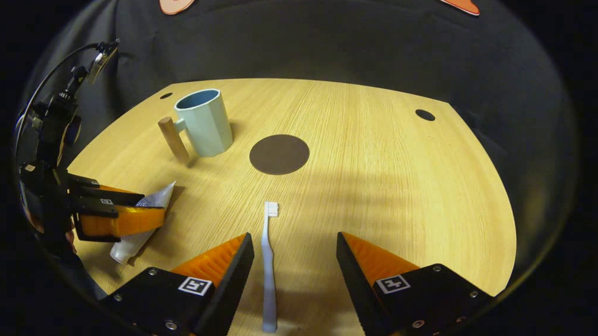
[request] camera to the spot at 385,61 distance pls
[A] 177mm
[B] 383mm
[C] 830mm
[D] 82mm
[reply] B
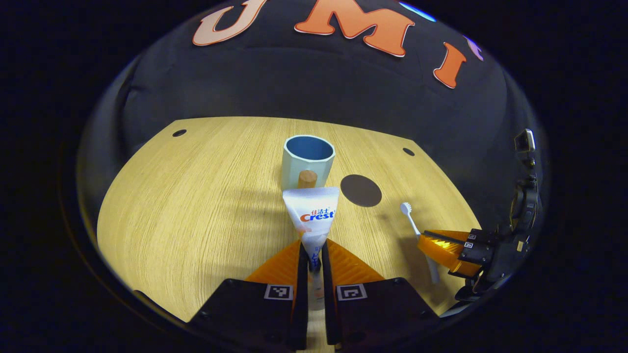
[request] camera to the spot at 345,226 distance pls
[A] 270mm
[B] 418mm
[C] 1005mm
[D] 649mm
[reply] A
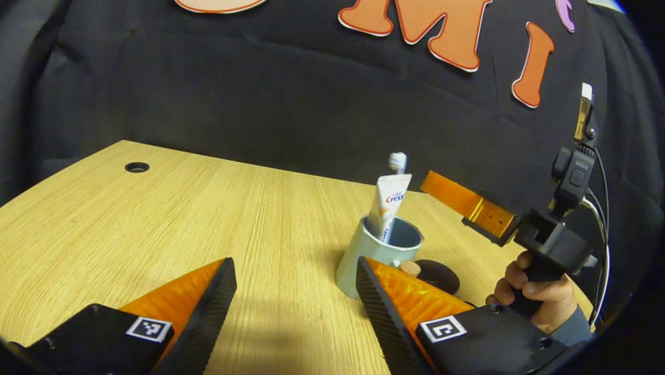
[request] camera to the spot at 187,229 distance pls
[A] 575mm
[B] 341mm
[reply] B
